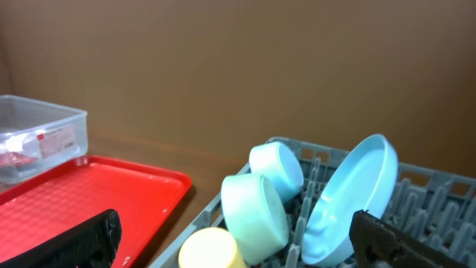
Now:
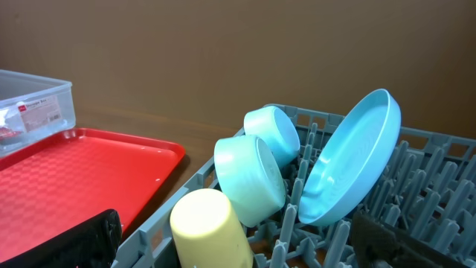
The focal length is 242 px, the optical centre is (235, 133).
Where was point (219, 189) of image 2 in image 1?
[226, 228]
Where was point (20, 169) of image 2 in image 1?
[34, 196]
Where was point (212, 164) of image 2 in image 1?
[218, 201]
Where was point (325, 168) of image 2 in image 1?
[327, 206]
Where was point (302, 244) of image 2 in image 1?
out of view
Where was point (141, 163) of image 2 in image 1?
[149, 193]
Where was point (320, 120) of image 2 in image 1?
[324, 154]
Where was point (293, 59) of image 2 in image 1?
[297, 95]
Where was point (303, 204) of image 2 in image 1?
[306, 241]
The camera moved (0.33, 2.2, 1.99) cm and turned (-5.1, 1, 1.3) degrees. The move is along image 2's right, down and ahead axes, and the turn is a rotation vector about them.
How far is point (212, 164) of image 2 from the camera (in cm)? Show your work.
Match in image 1: (218, 201)
Lens distortion: small
Corrected for the turn = (218, 201) rotated by (5.1, -1, -1.3) degrees = (215, 179)
Parallax in y = 179 - 164 = 15 px
Pixels from centre = 179 - 133 = 46 px
Depth = (focal length * move down - pixels from centre * move ahead) / parallax = (242 * 2.2 - 46 * 1.99) / 15 = (532.4 - 91.54) / 15 = 440.86 / 15 = 29.4 cm
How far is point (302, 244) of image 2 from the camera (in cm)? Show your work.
Match in image 1: out of view, so can't triangulate
Depth: about 30.1 cm
